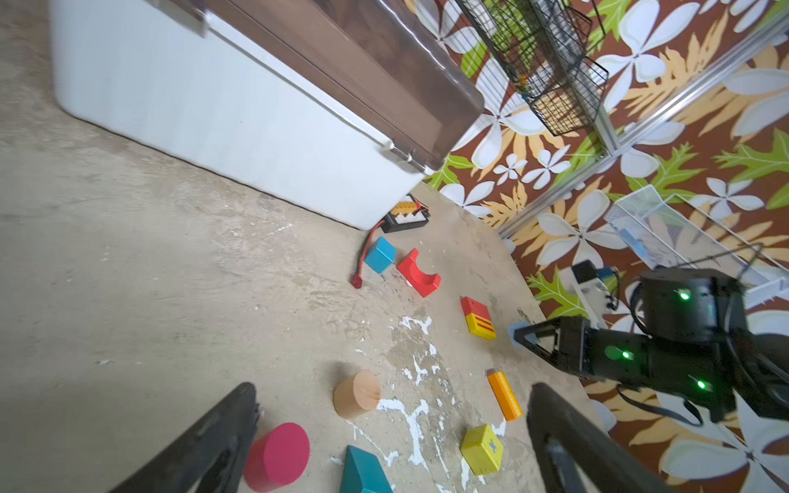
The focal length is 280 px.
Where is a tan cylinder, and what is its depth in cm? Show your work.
Pixel: (357, 392)
Opposite edges: (334, 406), (379, 383)
Span in pixels = √((379 - 334)² + (406 - 383)²) = 51 px
Actual span ≈ 4.1 cm
Depth = focal length × actual span / span in pixels = 280 × 4.1 / 51 = 22.5 cm
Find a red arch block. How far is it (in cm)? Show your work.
Pixel: (425, 283)
Opposite edges: (405, 257), (434, 290)
Span in pixels = √((434 - 405)² + (290 - 257)²) = 44 px
Actual span ≈ 6.3 cm
Depth = focal length × actual span / span in pixels = 280 × 6.3 / 44 = 40.1 cm
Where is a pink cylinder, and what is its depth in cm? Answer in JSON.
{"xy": [277, 459], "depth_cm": 16.4}
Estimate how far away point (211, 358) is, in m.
0.19
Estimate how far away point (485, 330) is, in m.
0.46
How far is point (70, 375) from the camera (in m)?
0.15
